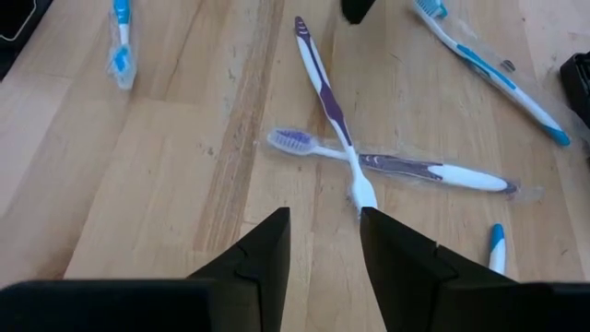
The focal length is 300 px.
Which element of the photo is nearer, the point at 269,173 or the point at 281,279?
the point at 281,279

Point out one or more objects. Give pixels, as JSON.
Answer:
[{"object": "clear wrapper", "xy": [433, 172]}]

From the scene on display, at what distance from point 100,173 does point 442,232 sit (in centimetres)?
23.1

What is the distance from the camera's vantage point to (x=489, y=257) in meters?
0.20

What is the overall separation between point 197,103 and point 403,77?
0.17 meters

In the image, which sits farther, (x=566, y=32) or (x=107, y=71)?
(x=566, y=32)

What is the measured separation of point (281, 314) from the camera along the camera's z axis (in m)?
0.08

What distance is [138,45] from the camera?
233 millimetres

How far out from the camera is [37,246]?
0.565 feet

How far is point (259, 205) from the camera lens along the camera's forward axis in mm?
196

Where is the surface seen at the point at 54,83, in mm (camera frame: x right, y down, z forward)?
(-174, -61, 213)

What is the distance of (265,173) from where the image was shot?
0.671 feet

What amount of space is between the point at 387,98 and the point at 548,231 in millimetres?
151

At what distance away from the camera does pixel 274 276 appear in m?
0.07

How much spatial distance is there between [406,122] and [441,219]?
78 millimetres

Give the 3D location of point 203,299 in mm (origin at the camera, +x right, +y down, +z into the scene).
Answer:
(-11, 15, 35)

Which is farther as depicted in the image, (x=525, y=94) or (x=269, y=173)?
(x=525, y=94)

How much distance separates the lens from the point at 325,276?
184 millimetres
